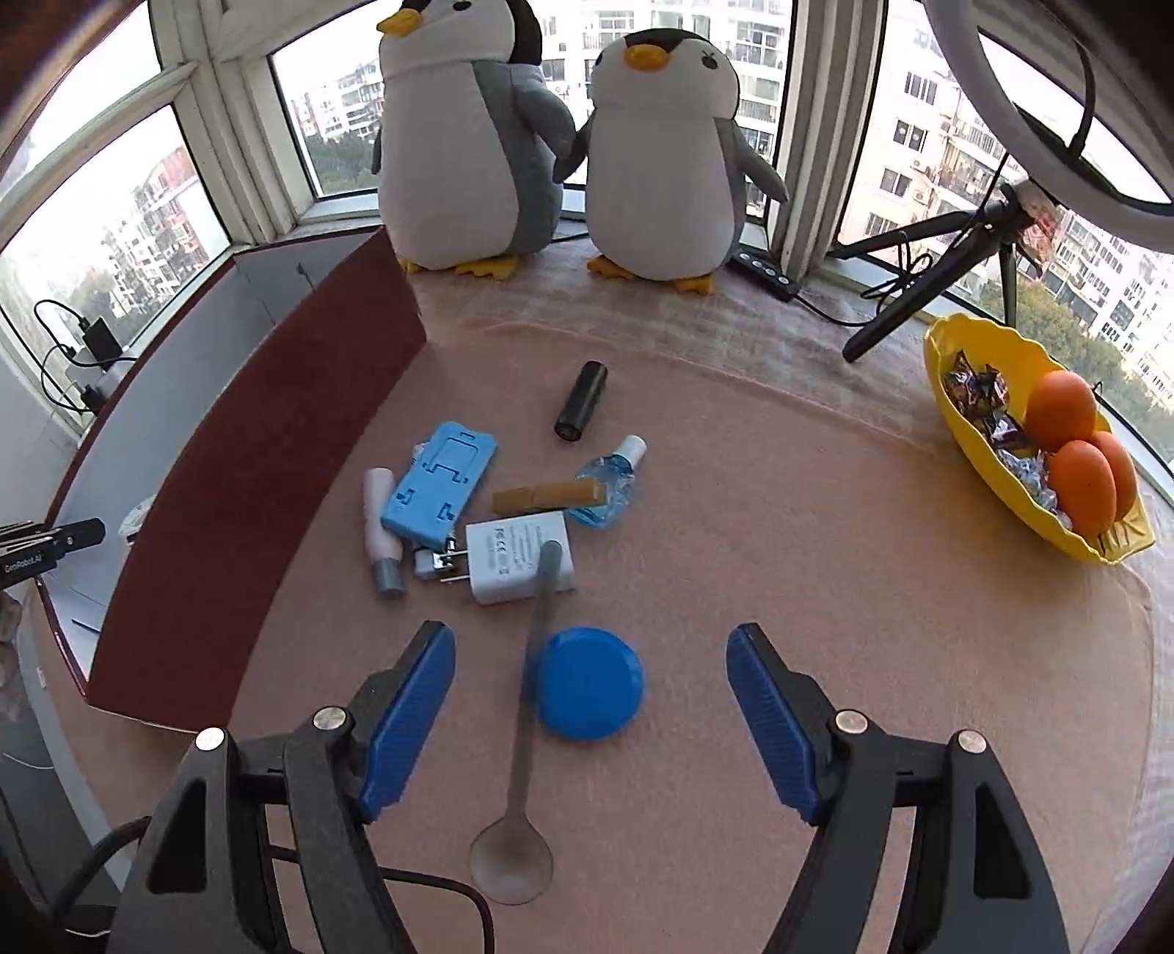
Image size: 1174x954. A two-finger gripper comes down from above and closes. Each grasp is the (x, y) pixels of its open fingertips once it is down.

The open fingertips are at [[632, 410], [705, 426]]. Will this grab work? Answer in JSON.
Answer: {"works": false, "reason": "misses"}

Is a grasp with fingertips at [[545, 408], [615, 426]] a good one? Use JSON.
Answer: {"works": true}

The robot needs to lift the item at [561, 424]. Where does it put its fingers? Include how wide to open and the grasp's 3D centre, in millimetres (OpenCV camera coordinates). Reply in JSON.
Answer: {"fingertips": [[555, 398], [615, 412]], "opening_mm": 38, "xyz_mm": [-3, -62, 265]}

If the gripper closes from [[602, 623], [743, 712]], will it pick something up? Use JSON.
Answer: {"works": false, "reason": "slips"}

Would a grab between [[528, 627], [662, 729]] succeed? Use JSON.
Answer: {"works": true}

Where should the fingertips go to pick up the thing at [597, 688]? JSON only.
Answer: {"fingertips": [[514, 712], [662, 655]]}

